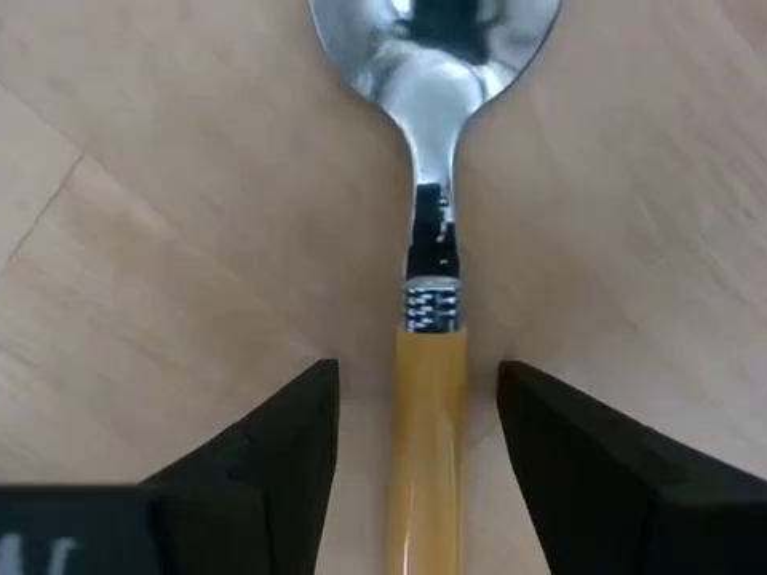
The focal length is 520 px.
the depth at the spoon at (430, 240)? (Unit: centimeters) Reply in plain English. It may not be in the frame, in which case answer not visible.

The picture puts the spoon at (430, 240) at a depth of 9.1 centimetres.

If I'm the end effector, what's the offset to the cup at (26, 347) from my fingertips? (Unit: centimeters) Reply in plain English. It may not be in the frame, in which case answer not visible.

not visible

